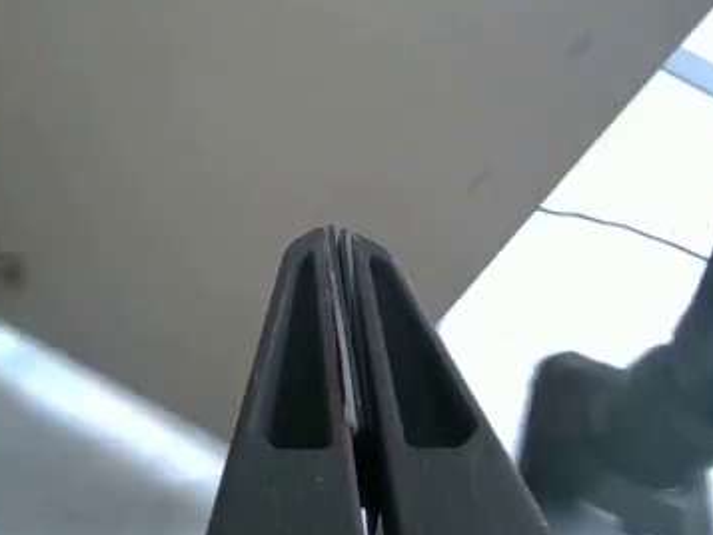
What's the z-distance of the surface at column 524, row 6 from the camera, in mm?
about 365 mm
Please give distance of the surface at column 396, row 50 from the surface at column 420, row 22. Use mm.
about 22 mm
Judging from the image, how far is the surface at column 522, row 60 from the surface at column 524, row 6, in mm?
about 30 mm
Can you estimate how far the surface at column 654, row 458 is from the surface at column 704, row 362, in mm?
about 83 mm
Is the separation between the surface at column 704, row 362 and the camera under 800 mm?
yes
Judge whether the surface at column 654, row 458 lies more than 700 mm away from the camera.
no
